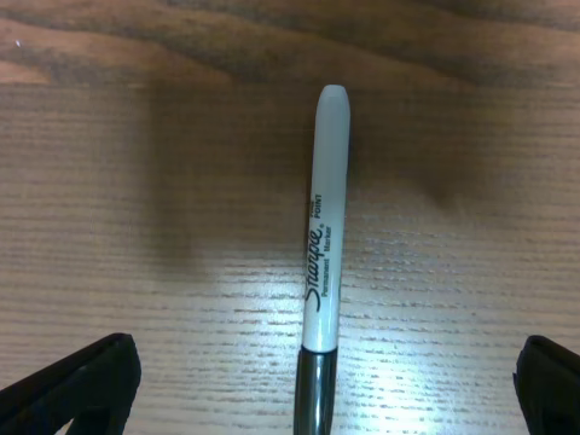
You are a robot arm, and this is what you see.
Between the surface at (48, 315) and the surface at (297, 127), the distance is 5 in.
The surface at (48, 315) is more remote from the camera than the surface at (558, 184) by 1 in.
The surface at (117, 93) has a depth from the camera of 5 in.
